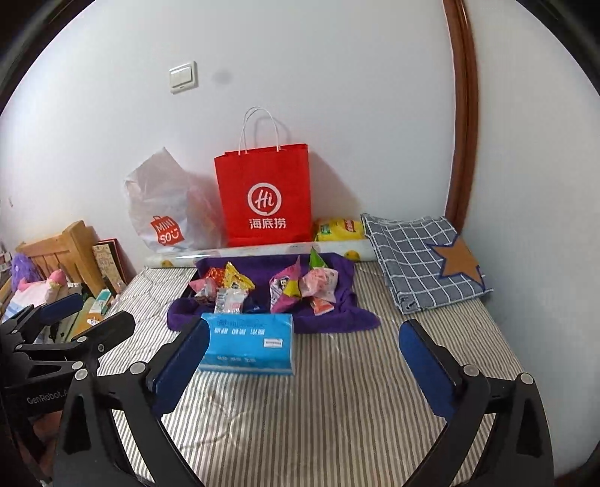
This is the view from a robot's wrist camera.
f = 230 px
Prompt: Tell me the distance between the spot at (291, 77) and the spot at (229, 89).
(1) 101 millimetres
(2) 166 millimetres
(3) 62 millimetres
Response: (2) 166 millimetres

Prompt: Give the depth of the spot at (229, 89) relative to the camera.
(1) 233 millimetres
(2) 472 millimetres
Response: (2) 472 millimetres

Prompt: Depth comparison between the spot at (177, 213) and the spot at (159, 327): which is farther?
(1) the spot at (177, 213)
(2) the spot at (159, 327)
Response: (1) the spot at (177, 213)

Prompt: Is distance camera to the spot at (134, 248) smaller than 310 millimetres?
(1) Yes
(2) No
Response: (2) No

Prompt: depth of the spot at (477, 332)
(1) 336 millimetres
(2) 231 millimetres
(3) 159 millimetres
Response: (1) 336 millimetres

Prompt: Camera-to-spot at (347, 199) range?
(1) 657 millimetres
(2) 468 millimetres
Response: (1) 657 millimetres

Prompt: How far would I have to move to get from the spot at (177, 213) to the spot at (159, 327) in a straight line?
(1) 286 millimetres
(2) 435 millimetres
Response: (1) 286 millimetres

